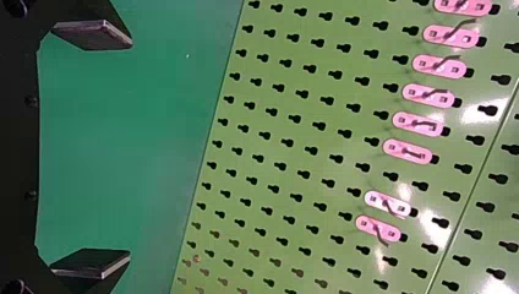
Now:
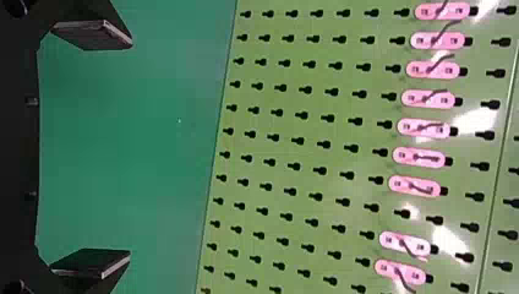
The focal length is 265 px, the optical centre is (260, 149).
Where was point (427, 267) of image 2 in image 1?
[404, 227]
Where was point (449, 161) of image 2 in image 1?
[447, 130]
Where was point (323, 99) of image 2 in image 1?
[333, 55]
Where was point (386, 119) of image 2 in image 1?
[392, 82]
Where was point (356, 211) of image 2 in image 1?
[347, 169]
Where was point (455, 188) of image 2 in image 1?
[446, 157]
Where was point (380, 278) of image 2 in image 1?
[358, 232]
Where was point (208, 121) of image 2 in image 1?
[215, 64]
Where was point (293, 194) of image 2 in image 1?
[289, 146]
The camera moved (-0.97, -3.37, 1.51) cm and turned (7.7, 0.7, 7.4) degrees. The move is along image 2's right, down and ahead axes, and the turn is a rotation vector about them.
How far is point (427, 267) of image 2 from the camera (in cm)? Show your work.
Same point in image 1: (404, 227)
Lens distortion: small
Corrected for the turn = (404, 227) rotated by (-7.7, -0.7, -7.4) degrees = (418, 246)
Parallax in y = 246 − 267 = -21 px
Pixels from centre = 246 − 149 = 97 px
Depth = (focal length × move down − pixels from centre × move ahead) ÷ parallax = (265 × (-3.37) − 97 × 1.51) ÷ (-21) = (-893.05 − 146.47) ÷ (-21) = -1039.52 ÷ (-21) = 49.5 cm
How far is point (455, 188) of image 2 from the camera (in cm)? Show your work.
Same point in image 1: (446, 157)
Lens distortion: small
Corrected for the turn = (446, 157) rotated by (-7.7, -0.7, -7.4) degrees = (444, 169)
Parallax in y = 169 − 188 = -19 px
Pixels from centre = 169 − 149 = 20 px
Depth = (focal length × move down − pixels from centre × move ahead) ÷ parallax = (265 × (-3.37) − 20 × 1.51) ÷ (-19) = (-893.05 − 30.2) ÷ (-19) = -923.25 ÷ (-19) = 48.6 cm
